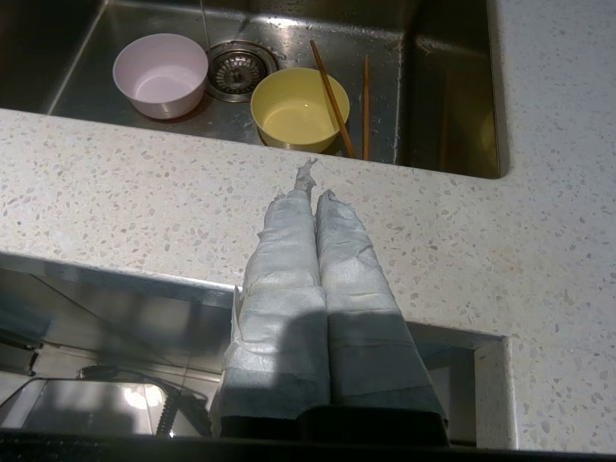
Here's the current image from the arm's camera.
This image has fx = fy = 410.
### Point 490,346 is how far from point 330,95 in cm? Number only.
37.8

### Does the camera see point 224,238 from a shorter distance than point 330,95? (Y/N)
Y

### Need depth of point 600,38 from the camera. Answer in cm. Number only.
32.7

### Assess if point 510,129 is at a larger distance from the camera than point 313,27. (Y/N)
N

### Let me know whether point 49,176 is farther from the camera than 50 centimeters. (Y/N)
N

### Let me know the depth of point 490,346. Answer in cm. Number only.
23.3

### How far does point 600,38 sit from point 49,176 in cm? Number only.
40.2

